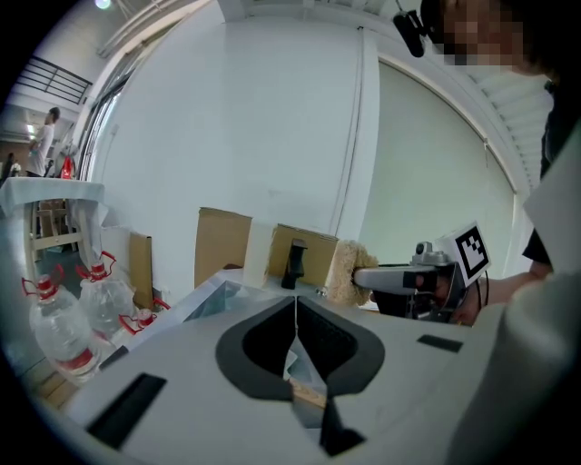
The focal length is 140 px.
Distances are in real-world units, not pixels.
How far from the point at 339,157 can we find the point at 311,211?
0.265m

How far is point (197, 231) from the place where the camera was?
55.6 cm

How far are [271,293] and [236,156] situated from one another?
57.3 centimetres

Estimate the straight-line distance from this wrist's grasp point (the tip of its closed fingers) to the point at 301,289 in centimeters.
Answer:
39.9

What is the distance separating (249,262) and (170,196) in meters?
0.585

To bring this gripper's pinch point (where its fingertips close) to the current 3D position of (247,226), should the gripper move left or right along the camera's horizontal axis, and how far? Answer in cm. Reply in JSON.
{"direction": "left", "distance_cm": 19.4}

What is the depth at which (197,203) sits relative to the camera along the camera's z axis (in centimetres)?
55.6

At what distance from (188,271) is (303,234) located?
60.8cm

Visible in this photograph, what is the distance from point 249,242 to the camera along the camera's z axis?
0.393 meters

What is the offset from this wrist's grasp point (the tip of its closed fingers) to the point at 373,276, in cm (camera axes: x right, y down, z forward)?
(8.9, 0.2, 3.6)

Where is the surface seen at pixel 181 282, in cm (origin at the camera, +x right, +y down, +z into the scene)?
(-60.4, 28.2, 59.5)

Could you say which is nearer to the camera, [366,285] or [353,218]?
[366,285]

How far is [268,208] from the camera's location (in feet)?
1.821

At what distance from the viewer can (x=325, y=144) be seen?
0.529 metres

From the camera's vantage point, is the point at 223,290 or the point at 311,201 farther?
the point at 311,201

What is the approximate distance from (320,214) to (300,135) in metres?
0.359

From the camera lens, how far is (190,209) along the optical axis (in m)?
0.558

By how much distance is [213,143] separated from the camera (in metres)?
0.530

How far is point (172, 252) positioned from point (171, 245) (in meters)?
0.034

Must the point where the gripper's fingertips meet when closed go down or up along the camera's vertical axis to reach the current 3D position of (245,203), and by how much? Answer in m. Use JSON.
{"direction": "up", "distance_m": 0.167}

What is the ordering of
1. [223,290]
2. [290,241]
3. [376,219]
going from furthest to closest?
[376,219] > [290,241] > [223,290]

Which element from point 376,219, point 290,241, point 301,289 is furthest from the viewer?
point 376,219

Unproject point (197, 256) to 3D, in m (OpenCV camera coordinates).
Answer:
(-0.451, 0.122, 0.567)

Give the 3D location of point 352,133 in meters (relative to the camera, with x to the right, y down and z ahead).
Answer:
(0.271, -0.440, 0.516)

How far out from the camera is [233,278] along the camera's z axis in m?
0.432

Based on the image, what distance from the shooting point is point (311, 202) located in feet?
1.815

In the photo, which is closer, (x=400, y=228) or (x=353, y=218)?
(x=353, y=218)
